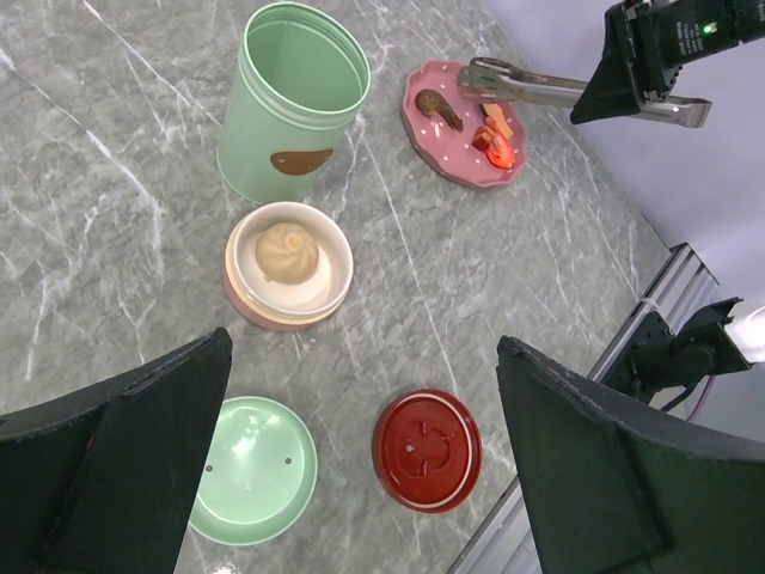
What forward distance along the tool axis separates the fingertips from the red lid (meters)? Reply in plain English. 0.100m from the fingertips.
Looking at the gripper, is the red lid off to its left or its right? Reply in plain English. The red lid? right.
